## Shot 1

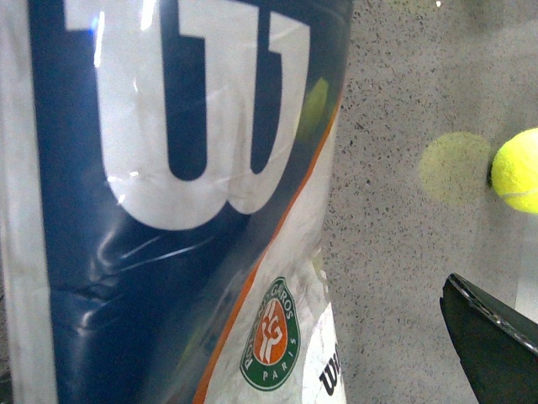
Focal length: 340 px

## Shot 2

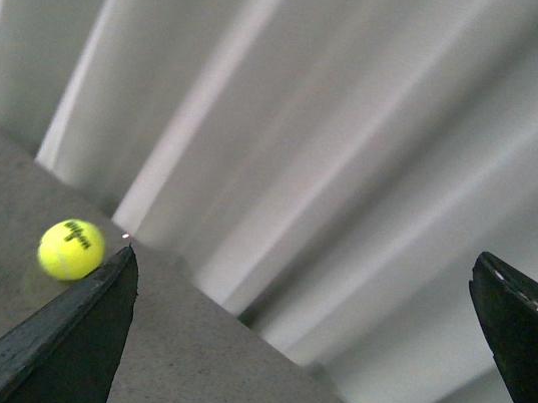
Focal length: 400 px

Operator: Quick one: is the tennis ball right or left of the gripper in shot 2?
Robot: left
